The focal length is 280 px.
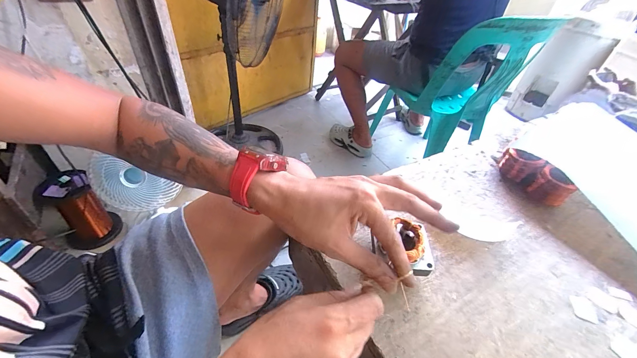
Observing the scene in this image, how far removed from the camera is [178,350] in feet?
1.112

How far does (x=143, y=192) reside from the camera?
75.0cm

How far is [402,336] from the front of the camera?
270mm

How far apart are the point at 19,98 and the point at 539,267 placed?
1.776 feet

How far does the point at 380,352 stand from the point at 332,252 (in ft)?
0.343

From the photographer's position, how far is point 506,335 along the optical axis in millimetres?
279

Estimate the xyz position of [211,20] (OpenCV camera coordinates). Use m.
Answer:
(-0.473, -0.707, 1.263)

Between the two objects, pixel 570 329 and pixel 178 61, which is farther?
pixel 178 61

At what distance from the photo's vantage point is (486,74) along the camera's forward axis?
1221 millimetres

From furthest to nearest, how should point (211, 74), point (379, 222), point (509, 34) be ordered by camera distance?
point (211, 74), point (509, 34), point (379, 222)

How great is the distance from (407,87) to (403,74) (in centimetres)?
5.9

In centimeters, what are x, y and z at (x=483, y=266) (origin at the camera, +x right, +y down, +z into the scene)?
(19.4, 10.4, 33.5)

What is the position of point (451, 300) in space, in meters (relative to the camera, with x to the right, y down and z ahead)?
(0.141, 0.129, 0.302)

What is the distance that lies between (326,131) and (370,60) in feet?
1.803

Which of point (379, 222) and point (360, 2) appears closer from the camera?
point (379, 222)

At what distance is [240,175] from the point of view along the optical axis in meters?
0.274

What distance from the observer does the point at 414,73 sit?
1.156 m

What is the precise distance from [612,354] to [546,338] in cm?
6.0

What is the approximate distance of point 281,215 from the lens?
10.14 inches

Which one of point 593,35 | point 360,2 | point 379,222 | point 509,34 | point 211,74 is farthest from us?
point 593,35

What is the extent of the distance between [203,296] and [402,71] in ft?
3.735

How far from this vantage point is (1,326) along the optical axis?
19.1 centimetres

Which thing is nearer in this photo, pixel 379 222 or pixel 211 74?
pixel 379 222
